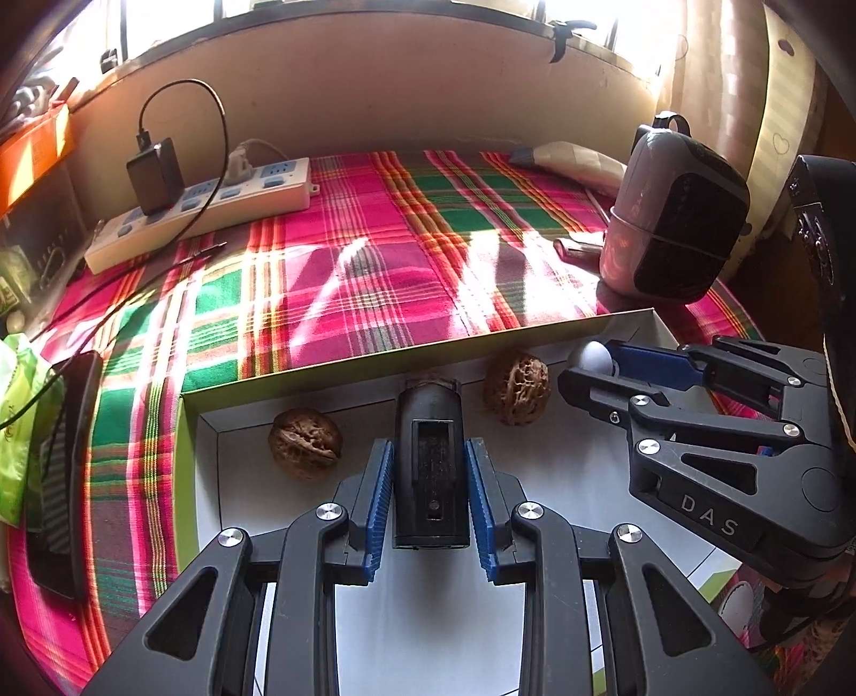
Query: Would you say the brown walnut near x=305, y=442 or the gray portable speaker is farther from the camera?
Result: the gray portable speaker
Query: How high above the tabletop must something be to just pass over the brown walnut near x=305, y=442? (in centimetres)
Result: 2.5 centimetres
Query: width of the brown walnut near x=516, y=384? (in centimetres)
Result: 2.8 centimetres
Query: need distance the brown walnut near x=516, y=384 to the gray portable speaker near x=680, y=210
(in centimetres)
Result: 16.0 centimetres
